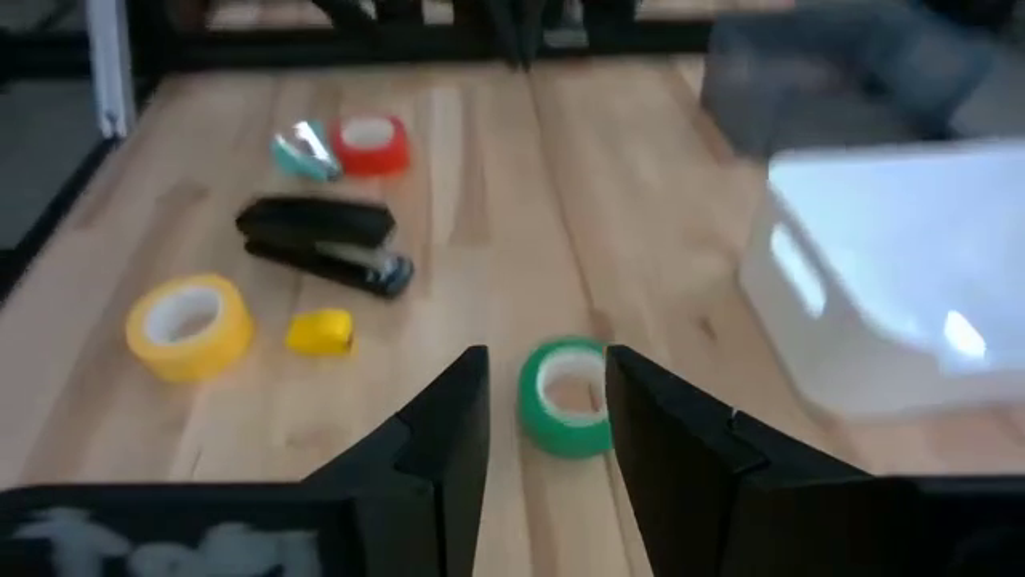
Need the farther of the green tape roll seen at column 570, row 433 and the orange-red tape roll seen at column 372, row 141 from the camera.
[A] the orange-red tape roll
[B] the green tape roll
[A] the orange-red tape roll
Could a parallel gripper set to 10 centimeters close around the orange-red tape roll seen at column 372, row 141?
[A] Yes
[B] No
[A] Yes
